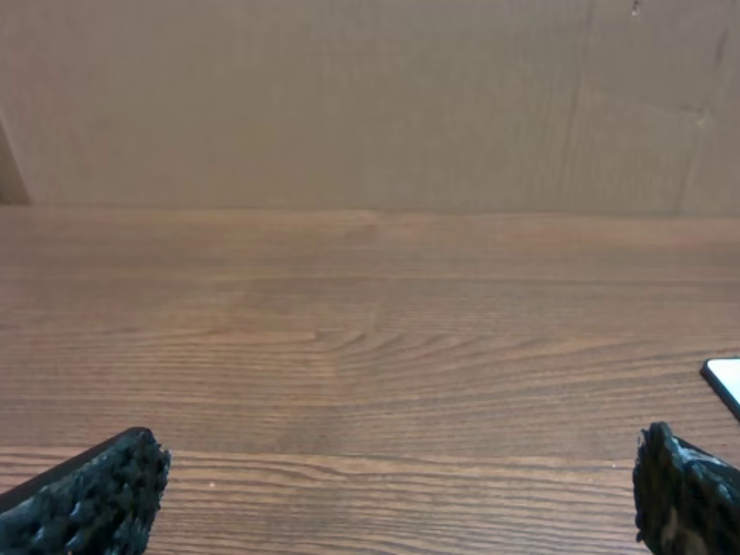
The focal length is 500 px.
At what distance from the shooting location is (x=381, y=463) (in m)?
0.297

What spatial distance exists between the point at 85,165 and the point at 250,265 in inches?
11.73

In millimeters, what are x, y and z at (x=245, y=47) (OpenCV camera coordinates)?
(-134, -251, 554)

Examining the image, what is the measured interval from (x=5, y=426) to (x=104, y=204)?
1.300ft

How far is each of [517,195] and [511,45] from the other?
16.9 cm

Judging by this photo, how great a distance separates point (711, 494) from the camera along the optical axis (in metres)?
0.071

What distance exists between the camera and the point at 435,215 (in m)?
0.605

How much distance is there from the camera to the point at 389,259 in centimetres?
51.2

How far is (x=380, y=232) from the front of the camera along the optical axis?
567mm

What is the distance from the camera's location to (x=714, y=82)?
1.694 feet

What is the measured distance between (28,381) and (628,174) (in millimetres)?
621

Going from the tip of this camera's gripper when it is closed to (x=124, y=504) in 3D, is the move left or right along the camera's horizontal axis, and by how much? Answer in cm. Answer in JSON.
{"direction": "left", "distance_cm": 4.8}

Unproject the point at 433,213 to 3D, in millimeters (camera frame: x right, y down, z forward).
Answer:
(79, -78, 609)

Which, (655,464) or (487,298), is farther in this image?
(487,298)

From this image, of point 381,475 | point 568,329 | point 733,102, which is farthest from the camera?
point 733,102

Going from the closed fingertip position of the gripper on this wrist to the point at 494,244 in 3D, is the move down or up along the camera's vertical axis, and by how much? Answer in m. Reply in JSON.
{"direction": "up", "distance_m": 0.069}

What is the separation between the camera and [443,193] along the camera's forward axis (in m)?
0.611

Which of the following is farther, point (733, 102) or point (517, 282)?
point (733, 102)

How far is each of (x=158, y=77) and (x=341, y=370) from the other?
423 millimetres

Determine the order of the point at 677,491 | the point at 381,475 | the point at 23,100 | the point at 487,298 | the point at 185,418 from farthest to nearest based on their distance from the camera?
the point at 23,100
the point at 487,298
the point at 185,418
the point at 381,475
the point at 677,491

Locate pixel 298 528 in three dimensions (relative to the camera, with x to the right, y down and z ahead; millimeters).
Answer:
(-37, 132, 265)

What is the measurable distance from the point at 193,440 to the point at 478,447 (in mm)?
178

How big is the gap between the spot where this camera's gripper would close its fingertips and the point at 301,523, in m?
0.202

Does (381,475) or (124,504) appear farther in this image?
(381,475)

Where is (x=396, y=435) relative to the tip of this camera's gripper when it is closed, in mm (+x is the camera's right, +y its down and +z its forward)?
(11, 66, 220)

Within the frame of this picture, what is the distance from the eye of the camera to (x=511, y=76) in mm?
537

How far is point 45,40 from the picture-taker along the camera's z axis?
0.576 meters
